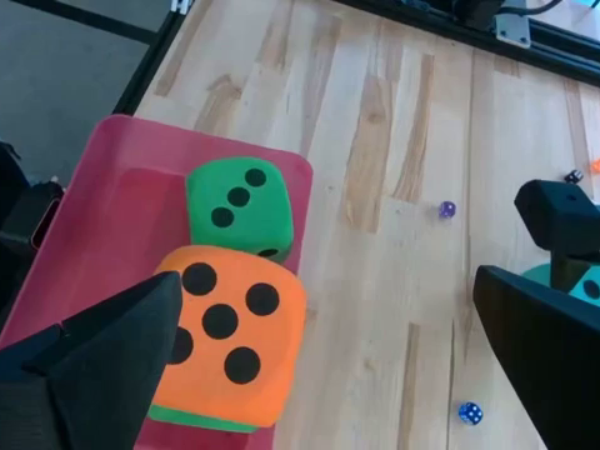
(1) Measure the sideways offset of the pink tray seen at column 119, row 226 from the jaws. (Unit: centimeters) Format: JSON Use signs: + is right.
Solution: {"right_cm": -17.4}
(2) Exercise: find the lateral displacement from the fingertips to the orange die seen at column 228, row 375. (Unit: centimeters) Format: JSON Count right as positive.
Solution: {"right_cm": -4.3}
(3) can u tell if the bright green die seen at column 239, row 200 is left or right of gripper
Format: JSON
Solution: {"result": "left"}
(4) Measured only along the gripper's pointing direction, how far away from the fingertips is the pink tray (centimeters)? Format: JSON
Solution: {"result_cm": 24.7}
